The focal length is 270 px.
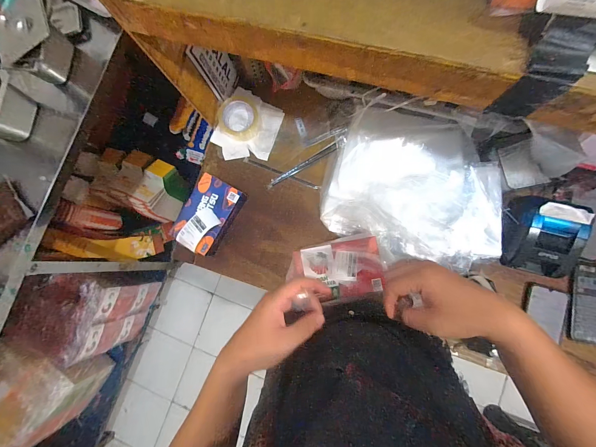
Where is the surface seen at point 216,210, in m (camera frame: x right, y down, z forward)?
(-0.199, -0.032, 0.650)

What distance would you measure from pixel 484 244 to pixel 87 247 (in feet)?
5.100

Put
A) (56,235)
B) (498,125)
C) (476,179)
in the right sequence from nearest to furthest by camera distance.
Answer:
(498,125) < (476,179) < (56,235)

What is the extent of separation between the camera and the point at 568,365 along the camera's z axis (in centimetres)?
27.1

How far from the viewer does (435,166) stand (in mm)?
608

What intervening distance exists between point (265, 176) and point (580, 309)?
765 millimetres

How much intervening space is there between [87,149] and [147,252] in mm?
504

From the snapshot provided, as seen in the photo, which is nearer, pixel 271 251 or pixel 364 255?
pixel 364 255

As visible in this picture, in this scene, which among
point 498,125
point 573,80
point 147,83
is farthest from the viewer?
point 147,83

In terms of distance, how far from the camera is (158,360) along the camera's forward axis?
1.505 m

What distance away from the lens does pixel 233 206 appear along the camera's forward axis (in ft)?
2.134

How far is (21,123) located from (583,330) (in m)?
1.502

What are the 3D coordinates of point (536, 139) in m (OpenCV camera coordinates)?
(0.463, -0.164, 0.521)

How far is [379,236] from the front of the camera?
0.630 m

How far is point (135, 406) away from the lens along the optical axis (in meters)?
1.449

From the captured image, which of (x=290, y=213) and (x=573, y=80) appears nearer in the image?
(x=573, y=80)

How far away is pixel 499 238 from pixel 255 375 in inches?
22.42

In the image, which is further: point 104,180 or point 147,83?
point 147,83

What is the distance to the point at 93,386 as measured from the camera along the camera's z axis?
127.8cm

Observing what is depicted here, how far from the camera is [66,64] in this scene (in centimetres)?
77.3

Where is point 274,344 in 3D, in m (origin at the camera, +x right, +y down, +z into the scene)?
(-0.027, 0.142, 0.313)

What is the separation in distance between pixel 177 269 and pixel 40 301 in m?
0.558

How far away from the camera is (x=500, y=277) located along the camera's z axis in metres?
0.593
